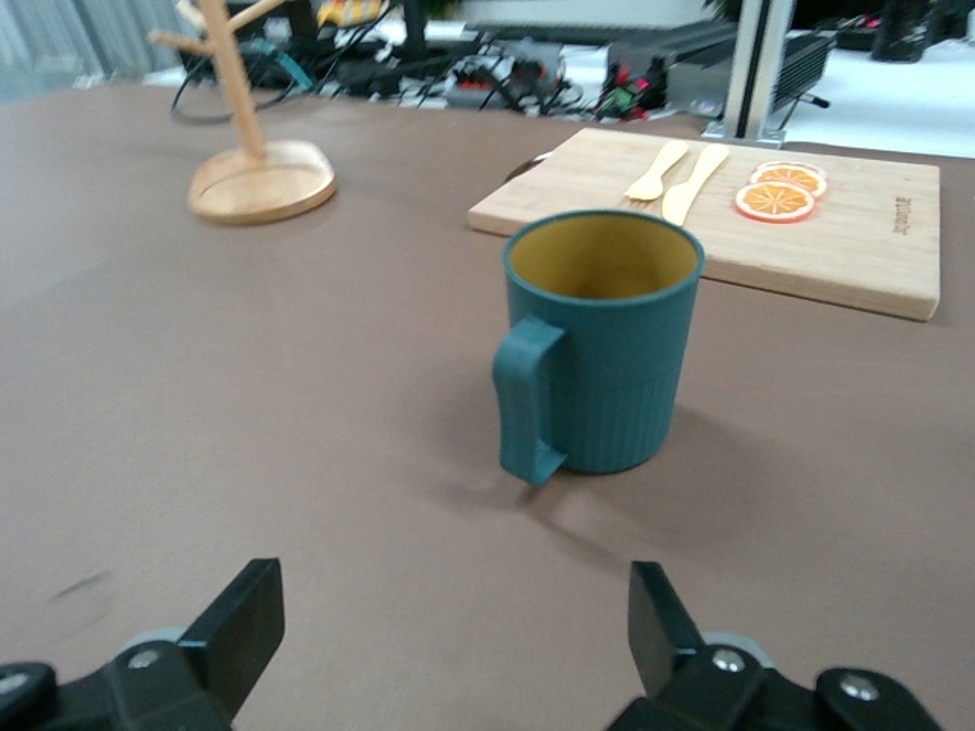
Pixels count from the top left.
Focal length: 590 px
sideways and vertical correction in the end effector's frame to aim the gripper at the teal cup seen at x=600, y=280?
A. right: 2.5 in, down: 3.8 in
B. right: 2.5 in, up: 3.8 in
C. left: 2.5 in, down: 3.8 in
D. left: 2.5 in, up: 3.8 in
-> B
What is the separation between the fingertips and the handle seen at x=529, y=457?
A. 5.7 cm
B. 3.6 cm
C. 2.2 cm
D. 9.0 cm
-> D
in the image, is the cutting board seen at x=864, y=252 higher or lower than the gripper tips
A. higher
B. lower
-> A
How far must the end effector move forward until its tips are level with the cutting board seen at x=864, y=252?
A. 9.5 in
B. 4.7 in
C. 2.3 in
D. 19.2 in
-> A
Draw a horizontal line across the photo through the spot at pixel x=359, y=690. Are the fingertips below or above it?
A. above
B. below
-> A
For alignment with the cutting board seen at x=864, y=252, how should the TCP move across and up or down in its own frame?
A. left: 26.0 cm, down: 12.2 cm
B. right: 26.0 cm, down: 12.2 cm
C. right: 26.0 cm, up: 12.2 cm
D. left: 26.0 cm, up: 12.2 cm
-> C
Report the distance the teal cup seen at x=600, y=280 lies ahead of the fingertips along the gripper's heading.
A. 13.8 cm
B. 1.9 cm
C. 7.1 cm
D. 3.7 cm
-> A
